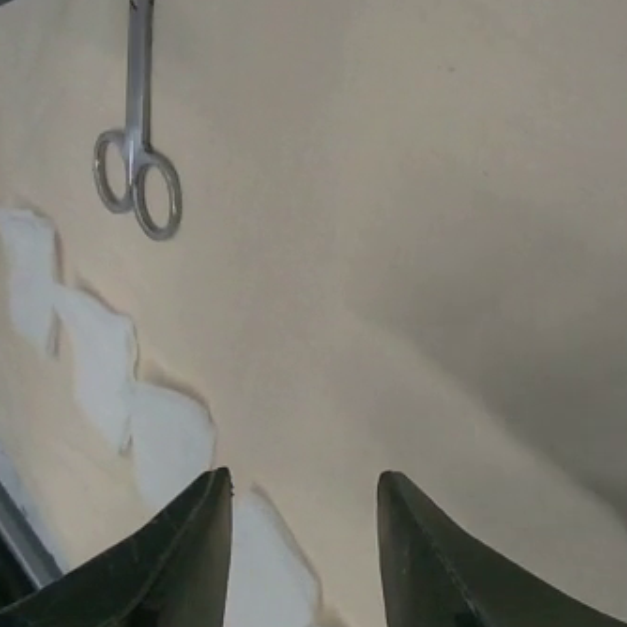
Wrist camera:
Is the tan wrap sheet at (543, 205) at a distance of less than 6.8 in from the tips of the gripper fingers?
Yes
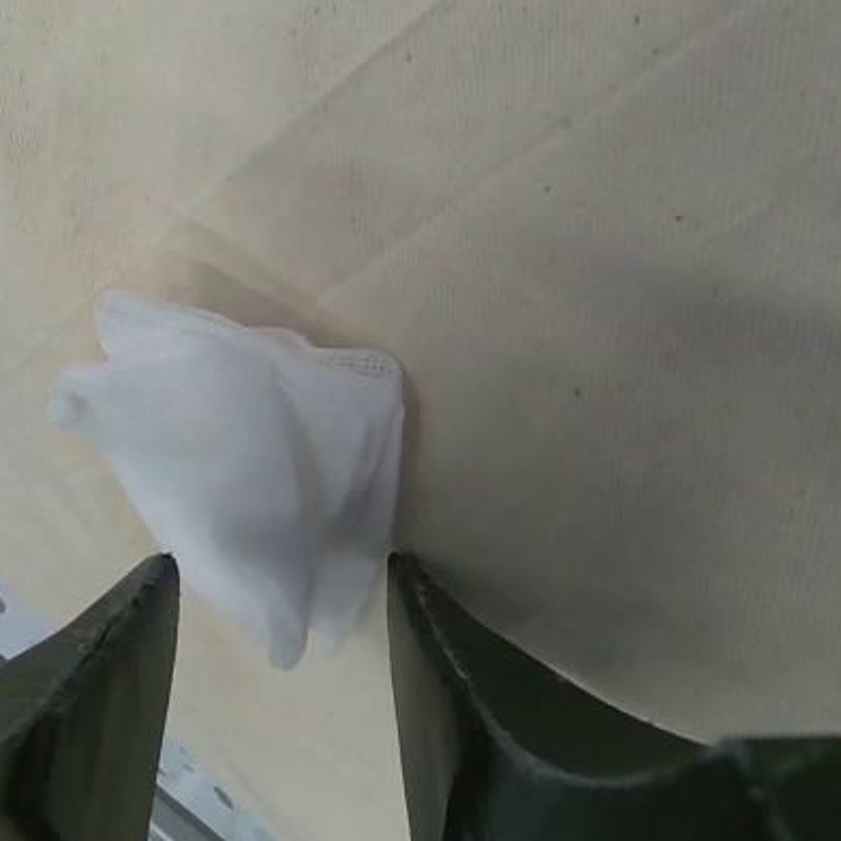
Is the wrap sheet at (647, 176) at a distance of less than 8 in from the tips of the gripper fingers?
Yes
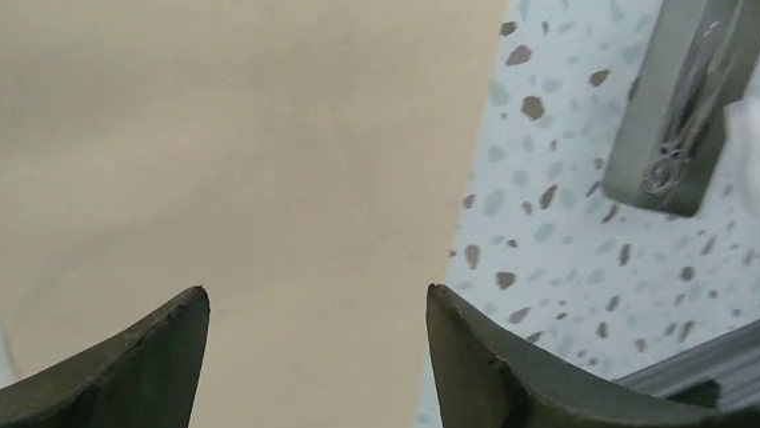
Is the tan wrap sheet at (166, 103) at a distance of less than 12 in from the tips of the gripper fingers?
Yes
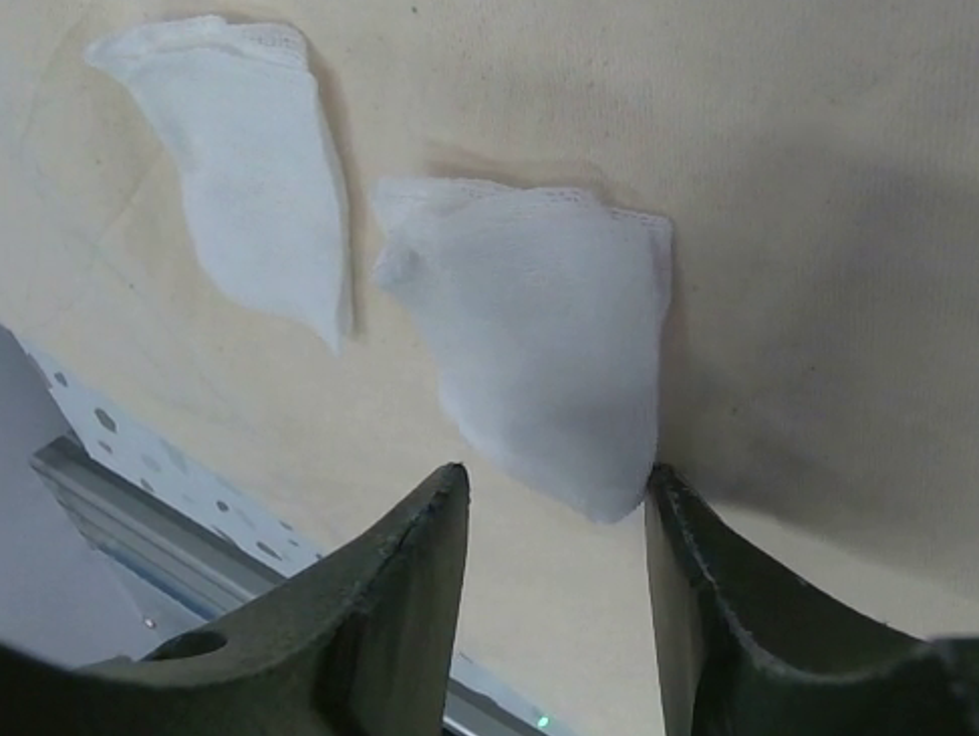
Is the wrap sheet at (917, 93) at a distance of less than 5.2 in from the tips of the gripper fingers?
Yes
